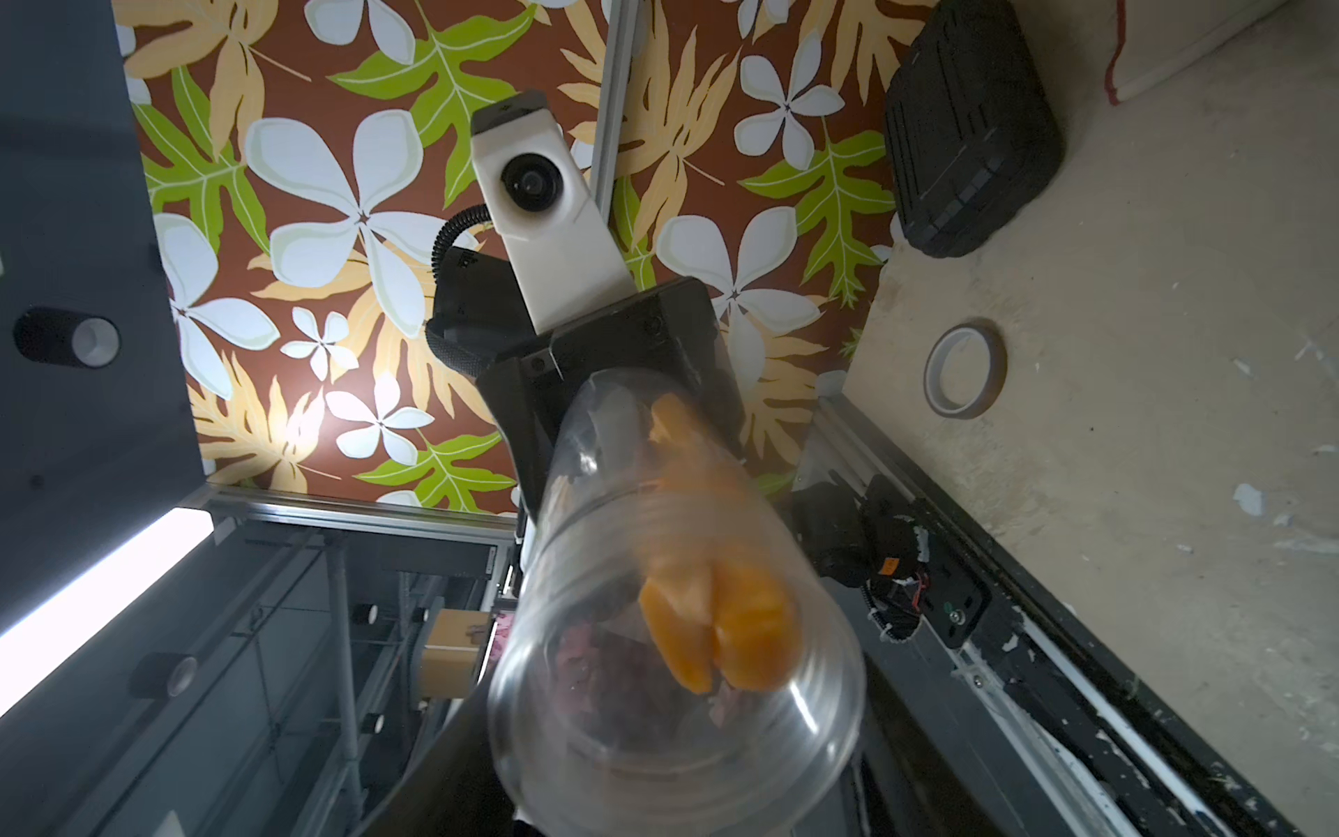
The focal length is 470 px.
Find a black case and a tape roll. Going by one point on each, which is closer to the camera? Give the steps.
Black case: pixel (973, 141), depth ~ 42.7 cm
Tape roll: pixel (964, 333), depth ~ 48.2 cm
Comparison: 42.7 < 48.2
Closer: black case
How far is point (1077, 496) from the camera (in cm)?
36.6
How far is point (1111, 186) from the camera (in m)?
0.369
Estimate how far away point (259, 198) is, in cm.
57.5
